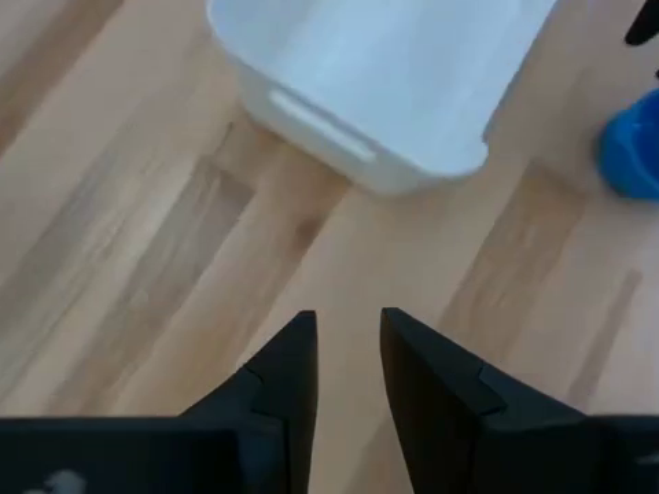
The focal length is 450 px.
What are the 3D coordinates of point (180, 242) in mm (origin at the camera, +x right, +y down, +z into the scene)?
(-81, -3, 238)

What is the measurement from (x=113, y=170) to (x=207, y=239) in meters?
0.063

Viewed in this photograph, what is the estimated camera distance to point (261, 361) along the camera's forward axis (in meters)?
0.075

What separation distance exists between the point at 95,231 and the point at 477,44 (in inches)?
10.21

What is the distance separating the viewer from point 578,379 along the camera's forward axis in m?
0.273

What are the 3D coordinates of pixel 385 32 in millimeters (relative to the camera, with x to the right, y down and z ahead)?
(34, -134, 280)

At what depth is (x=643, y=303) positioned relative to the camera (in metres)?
0.290

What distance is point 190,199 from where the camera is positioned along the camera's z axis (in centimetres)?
24.2

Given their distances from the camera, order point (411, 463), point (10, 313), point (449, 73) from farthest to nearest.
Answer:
point (449, 73)
point (10, 313)
point (411, 463)

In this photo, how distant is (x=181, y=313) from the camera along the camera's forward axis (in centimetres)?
23.3

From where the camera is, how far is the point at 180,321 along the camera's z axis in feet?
0.760

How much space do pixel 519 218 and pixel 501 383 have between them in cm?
23.6

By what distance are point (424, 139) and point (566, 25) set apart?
0.140 meters

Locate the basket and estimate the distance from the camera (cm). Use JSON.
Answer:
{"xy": [385, 83], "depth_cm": 27.5}

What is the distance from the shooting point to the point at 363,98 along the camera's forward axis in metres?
0.270

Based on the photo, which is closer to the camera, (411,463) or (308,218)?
(411,463)

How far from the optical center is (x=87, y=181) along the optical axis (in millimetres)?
231

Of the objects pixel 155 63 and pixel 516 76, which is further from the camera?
pixel 516 76
